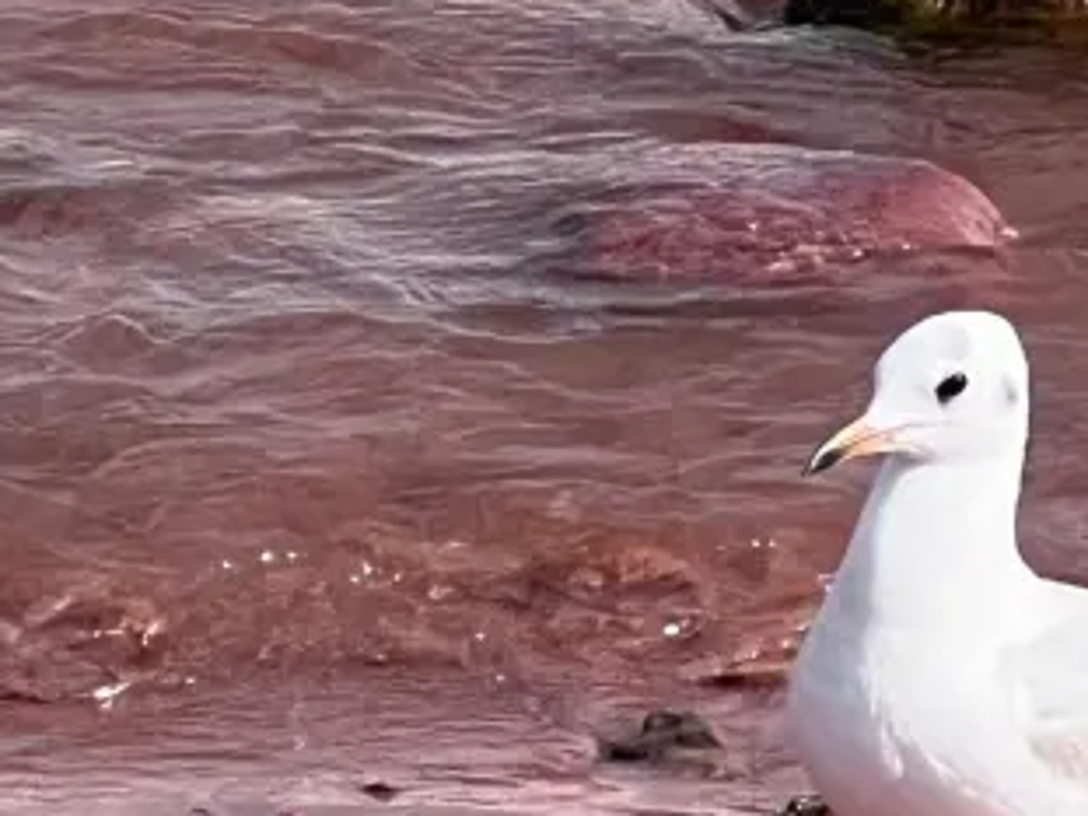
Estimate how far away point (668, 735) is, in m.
4.547
